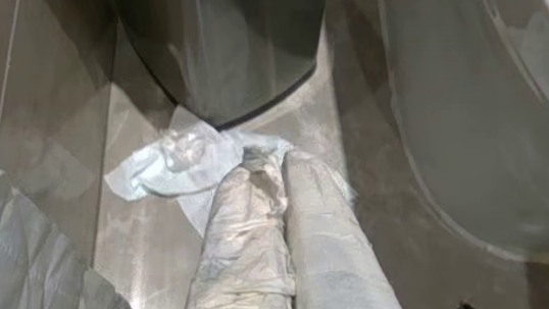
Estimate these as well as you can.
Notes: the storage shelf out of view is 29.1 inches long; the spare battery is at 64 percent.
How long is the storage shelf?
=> 29.1 inches
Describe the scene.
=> Two gripper fingers with a wrinkled, whitish covering reach towards a crumpled, pale, thin sheet on a grey-brown surface. A large dark grey rounded shape is at the top, and another large grey curved shape is on the right.
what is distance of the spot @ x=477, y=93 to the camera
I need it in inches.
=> 24.4 inches.
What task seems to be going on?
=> Picking up a crumpled pale sheet
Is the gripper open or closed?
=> The gripper looks closed or nearly closed, with its two fingers side by side.
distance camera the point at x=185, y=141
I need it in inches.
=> 29.8 inches.
